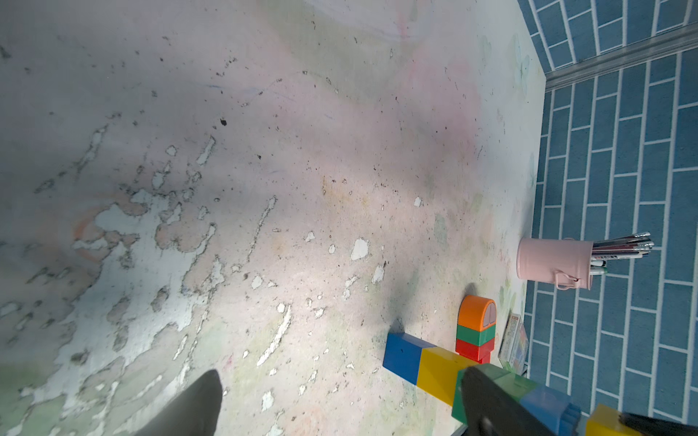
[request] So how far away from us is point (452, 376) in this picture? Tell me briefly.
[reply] 0.200 m, roughly.
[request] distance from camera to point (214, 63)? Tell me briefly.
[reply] Approximately 0.135 m.
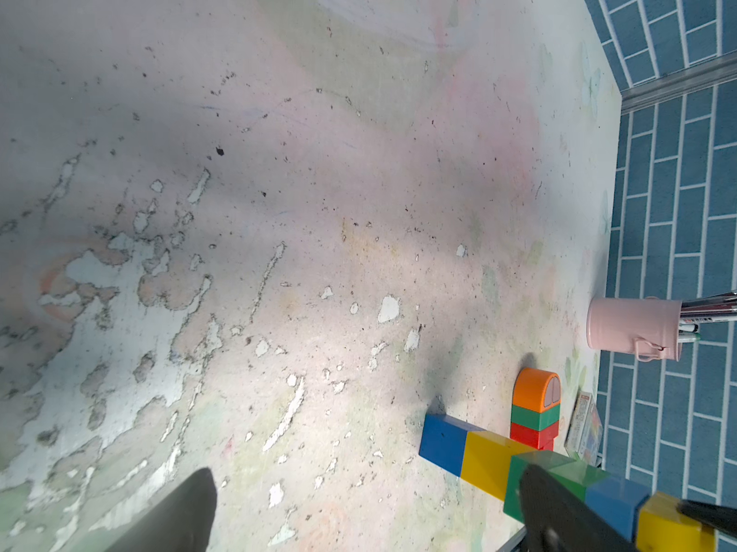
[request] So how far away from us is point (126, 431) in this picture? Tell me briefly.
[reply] 0.123 m, roughly.
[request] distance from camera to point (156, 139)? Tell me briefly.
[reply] Approximately 0.132 m.
